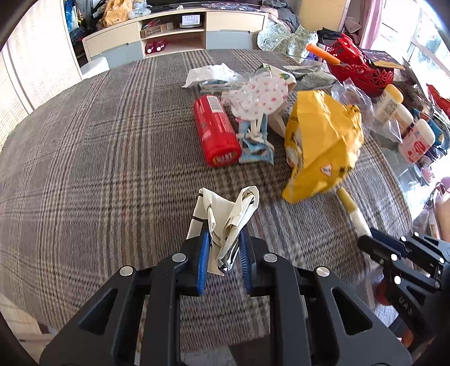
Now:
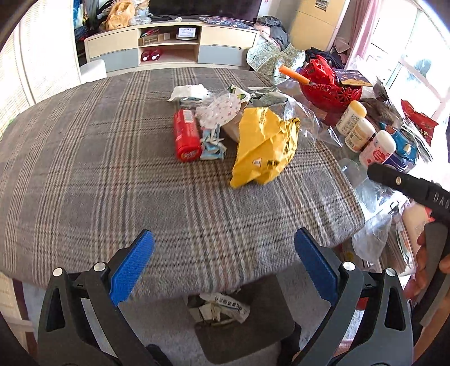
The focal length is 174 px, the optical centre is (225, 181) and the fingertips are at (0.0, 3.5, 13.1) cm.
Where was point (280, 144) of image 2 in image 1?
[353, 144]
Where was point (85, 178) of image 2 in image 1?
[83, 199]
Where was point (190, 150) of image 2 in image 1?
[226, 151]
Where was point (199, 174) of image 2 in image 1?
[239, 185]
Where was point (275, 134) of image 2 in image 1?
[348, 131]
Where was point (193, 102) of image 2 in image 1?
[216, 85]
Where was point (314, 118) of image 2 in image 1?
[370, 105]
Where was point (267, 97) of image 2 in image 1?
[310, 79]
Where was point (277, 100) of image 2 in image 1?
[322, 83]
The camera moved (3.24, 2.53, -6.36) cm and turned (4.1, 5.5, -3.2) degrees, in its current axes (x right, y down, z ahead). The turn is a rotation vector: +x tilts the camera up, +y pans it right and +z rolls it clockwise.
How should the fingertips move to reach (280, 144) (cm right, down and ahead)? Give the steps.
Same point in image 1: (353, 144)
Lens distortion: too large to triangulate
Depth by eye ≈ 18.6 cm
Right of the camera ≈ 6.2 cm
Down from the camera ≈ -4.2 cm
From the fingertips = (right, down, depth) - fingertips = (6.2, -4.2, 18.6) - (0.0, 3.5, 13.1) = (6.2, -7.7, 5.5) cm
Between the fingers? no
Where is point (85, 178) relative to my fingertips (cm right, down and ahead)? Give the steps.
Same point in image 1: (83, 199)
Lens distortion: too large to triangulate
Depth by eye ≈ 19.0 cm
Right of the camera ≈ -20.3 cm
Down from the camera ≈ -0.5 cm
From the fingertips = (right, down, depth) - fingertips = (-20.3, -0.5, 19.0) - (0.0, 3.5, 13.1) = (-20.3, -4.0, 5.9) cm
Between the fingers? no
